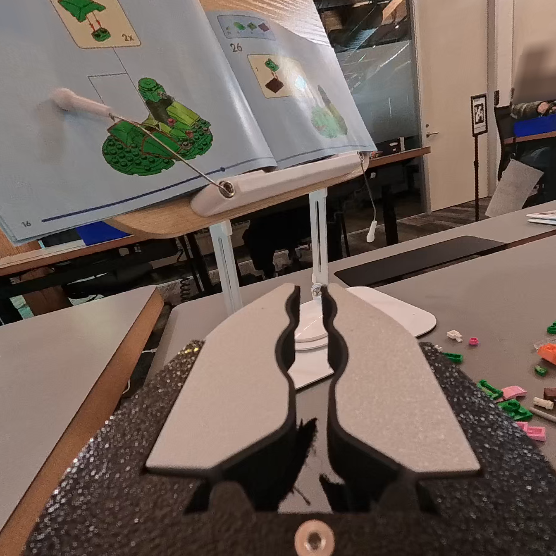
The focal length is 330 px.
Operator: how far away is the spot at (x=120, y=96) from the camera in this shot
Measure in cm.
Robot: About 21.4 cm
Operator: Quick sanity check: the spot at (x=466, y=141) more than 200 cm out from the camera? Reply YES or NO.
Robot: YES
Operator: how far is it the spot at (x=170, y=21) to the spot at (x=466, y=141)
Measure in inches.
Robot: About 187.9 in
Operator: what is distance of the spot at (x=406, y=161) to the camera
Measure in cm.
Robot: About 175.1 cm
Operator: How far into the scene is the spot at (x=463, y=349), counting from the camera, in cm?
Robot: About 26.8 cm
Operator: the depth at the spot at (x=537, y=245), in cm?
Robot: About 44.4 cm
